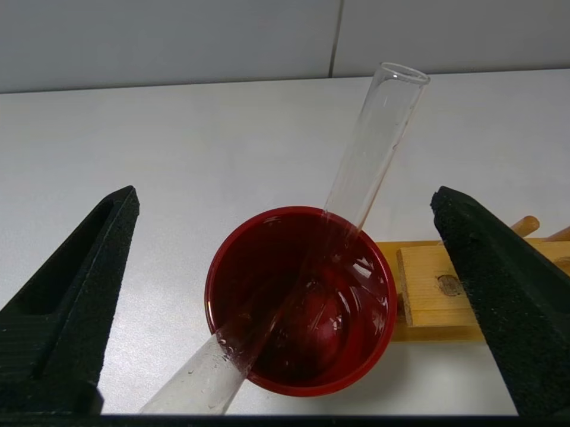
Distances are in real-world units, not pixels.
From the spot at pixel (x=244, y=406) to the spot at pixel (x=510, y=141) it is 275 millimeters.
Looking at the spot at pixel (x=176, y=328) and the spot at pixel (x=493, y=76), the one further back is the spot at pixel (x=493, y=76).
The depth of the spot at pixel (x=510, y=141) is 310 millimeters.
